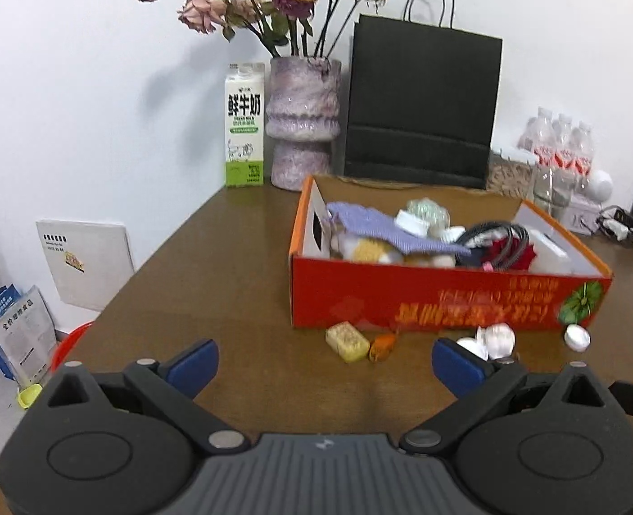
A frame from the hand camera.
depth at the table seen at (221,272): 36.4 centimeters
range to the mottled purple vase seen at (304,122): 53.4 centimeters
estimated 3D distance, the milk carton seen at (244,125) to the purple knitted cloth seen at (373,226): 37.2 centimeters
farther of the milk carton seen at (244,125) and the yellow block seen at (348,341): the milk carton
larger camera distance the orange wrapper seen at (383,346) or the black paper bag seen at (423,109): the black paper bag
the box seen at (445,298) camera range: 26.2 centimeters
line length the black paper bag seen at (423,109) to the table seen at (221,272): 42.1 centimeters
